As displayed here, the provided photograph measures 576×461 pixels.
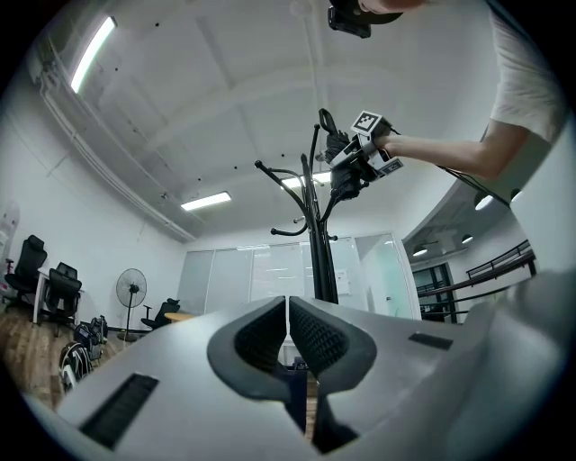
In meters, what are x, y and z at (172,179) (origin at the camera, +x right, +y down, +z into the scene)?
(-3.136, -1.375, 2.915)

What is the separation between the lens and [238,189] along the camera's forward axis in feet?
11.530

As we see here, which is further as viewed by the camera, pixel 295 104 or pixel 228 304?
pixel 228 304

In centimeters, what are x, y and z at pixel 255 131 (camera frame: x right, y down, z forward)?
(-63.4, -191.0, 226.7)

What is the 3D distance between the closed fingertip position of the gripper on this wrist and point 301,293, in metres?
2.714

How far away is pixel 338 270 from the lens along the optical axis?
8.563ft

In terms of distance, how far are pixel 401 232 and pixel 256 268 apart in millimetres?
3553

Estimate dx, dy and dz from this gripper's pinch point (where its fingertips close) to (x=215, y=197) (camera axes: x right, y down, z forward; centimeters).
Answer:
(-140.7, -68.4, 230.6)

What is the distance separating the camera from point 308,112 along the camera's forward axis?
78.28 inches

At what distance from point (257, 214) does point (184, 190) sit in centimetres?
232.6

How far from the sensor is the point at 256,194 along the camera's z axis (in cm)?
361.0

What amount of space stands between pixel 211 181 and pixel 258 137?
1.751m

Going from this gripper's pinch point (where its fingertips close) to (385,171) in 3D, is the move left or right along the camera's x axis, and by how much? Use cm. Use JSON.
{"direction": "right", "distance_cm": 23.0}

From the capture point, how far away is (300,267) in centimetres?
280.5

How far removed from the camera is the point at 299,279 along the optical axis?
2.680 m

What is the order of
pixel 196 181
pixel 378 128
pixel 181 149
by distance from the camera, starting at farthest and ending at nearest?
pixel 196 181 → pixel 181 149 → pixel 378 128

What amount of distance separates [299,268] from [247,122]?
306.6cm

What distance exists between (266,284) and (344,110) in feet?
12.297

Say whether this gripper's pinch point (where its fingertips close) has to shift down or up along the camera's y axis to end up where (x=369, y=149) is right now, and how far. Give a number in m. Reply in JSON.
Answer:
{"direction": "up", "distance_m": 0.247}

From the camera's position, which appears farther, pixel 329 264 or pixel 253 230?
pixel 253 230

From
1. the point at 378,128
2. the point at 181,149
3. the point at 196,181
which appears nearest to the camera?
the point at 378,128

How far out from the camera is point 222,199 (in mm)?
2470

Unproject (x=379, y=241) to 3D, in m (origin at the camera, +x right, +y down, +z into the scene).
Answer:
(2.193, 0.279, 2.899)

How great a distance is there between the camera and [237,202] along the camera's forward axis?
12.349 feet

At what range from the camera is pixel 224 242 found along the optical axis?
139.08 inches

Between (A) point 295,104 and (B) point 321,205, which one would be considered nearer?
(A) point 295,104

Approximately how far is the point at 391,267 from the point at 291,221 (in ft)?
8.645
